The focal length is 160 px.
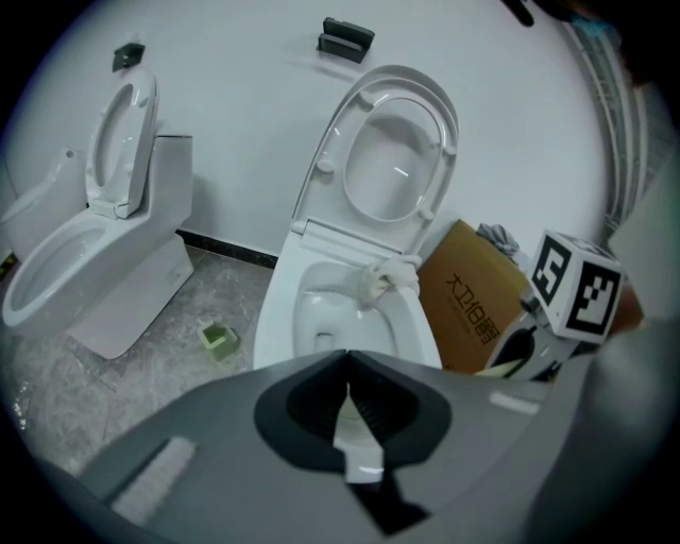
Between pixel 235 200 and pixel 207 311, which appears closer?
pixel 207 311

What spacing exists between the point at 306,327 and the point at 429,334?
31.5 cm

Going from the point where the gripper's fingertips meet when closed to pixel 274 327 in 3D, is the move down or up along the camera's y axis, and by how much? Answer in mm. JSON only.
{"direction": "down", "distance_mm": 26}

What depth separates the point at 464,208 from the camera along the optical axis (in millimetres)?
683

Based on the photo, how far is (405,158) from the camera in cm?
38.6

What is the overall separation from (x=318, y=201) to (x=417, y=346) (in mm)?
402

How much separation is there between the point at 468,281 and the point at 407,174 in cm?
50.2

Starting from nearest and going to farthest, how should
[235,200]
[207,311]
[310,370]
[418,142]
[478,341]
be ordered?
[310,370], [418,142], [478,341], [207,311], [235,200]

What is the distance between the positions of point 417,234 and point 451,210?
0.44 m

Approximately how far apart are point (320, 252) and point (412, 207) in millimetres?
283

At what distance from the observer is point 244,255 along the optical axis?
2.548 ft

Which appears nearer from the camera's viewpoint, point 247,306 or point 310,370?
point 310,370

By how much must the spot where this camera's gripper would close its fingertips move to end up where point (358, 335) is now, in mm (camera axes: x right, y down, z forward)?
(39, 150, 376)

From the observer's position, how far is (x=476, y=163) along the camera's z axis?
0.54 metres

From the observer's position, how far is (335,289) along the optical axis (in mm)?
464

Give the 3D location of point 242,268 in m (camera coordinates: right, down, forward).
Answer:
(-0.532, -0.015, 0.765)

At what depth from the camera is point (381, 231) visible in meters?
0.44

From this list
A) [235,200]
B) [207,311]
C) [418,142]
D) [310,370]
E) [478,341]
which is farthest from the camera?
[235,200]

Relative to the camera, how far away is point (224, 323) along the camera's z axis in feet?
1.75

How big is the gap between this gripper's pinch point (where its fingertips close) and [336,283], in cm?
33.0

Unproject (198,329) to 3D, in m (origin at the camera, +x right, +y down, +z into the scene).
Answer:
(-0.470, 0.190, 0.396)

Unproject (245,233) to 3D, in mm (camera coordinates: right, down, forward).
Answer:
(-480, -187, 707)

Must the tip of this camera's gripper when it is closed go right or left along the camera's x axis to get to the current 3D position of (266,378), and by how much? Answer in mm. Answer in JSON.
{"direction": "left", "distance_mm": 41}

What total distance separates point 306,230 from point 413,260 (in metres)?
0.31

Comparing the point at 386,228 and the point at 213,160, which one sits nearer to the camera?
the point at 386,228

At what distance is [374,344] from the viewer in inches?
17.43

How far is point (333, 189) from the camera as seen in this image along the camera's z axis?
367 mm
